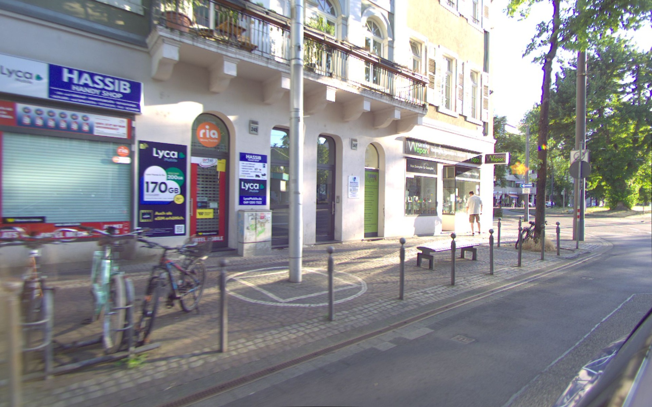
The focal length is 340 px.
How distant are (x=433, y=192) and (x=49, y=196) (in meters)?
12.7

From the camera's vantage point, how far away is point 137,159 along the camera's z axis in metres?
7.05

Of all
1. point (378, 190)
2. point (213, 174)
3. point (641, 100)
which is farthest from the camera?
point (641, 100)

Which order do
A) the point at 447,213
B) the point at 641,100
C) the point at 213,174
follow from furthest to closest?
the point at 641,100 > the point at 447,213 > the point at 213,174

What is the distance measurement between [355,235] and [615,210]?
41.6m

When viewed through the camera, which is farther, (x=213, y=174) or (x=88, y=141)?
(x=213, y=174)

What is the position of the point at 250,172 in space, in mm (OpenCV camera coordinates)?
(-1825, -678, 8695)

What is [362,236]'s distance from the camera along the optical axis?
37.0ft

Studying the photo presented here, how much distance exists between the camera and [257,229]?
850cm

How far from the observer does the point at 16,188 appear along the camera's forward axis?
5937 millimetres

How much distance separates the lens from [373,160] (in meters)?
12.5

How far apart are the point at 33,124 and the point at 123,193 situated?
1826 millimetres

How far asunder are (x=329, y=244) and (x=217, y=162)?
397cm

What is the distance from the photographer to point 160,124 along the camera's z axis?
7331 millimetres

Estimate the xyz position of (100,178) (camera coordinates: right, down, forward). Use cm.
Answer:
(-439, -40, 669)

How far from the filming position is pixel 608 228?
18911 millimetres

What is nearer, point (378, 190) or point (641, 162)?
point (378, 190)

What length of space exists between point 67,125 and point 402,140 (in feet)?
32.9

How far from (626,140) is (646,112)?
18.3 ft

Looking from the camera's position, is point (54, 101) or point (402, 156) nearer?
point (54, 101)

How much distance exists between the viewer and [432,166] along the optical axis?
45.4 ft

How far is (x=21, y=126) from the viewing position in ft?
19.4

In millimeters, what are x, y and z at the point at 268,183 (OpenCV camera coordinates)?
(-1424, -411, 9021)
